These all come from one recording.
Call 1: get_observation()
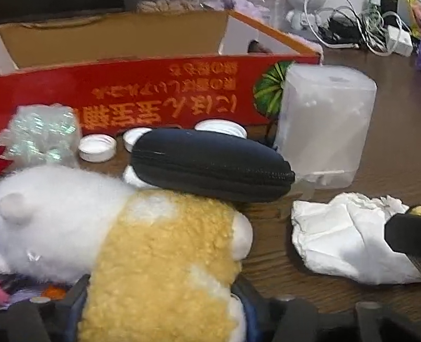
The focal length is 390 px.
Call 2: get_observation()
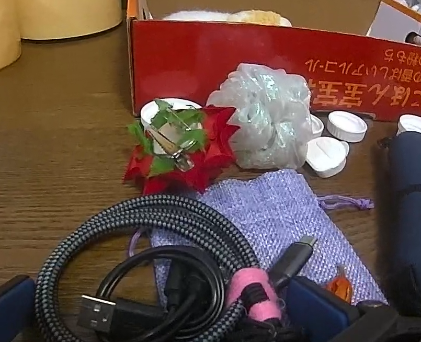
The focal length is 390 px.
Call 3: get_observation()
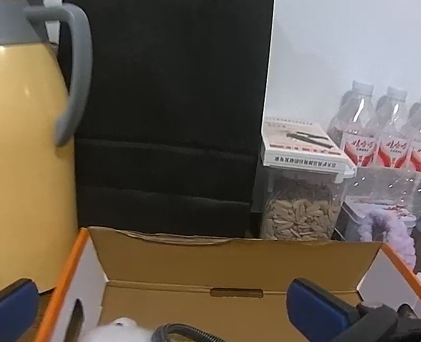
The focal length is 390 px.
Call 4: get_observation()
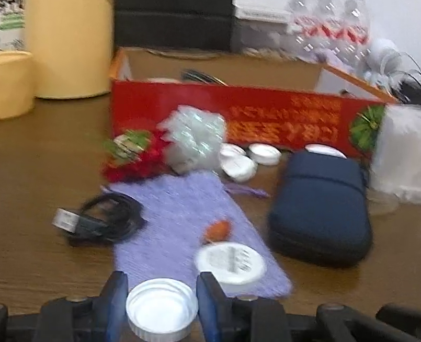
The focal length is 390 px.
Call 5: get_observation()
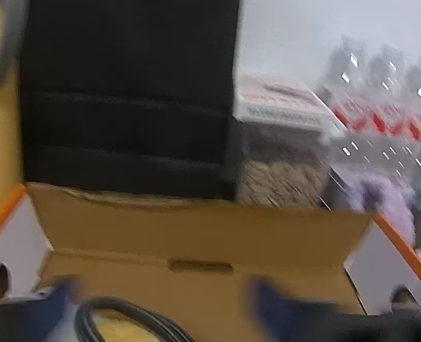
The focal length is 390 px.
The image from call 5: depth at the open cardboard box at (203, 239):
342 millimetres.
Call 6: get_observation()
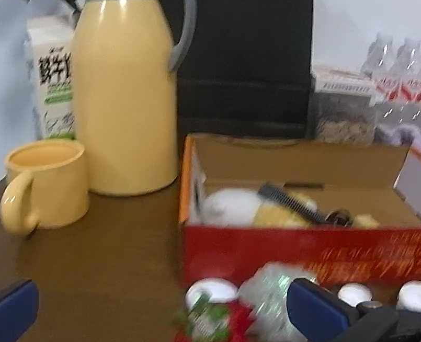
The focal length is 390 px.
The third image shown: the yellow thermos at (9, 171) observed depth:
311 millimetres.
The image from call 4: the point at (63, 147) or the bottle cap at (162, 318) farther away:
The point at (63, 147).
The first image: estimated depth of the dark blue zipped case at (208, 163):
156 millimetres.
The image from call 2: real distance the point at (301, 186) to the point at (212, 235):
69 millimetres.
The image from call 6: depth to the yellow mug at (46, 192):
395 millimetres.
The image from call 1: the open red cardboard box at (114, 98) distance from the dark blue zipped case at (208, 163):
175 millimetres.
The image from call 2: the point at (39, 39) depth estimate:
386 millimetres.
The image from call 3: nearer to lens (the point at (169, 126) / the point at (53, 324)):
The point at (53, 324).
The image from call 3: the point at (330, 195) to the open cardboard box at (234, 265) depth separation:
87 millimetres.
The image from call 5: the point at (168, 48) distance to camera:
387 millimetres.
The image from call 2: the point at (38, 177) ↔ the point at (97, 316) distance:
113 millimetres.
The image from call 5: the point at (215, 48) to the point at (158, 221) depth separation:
52 millimetres.
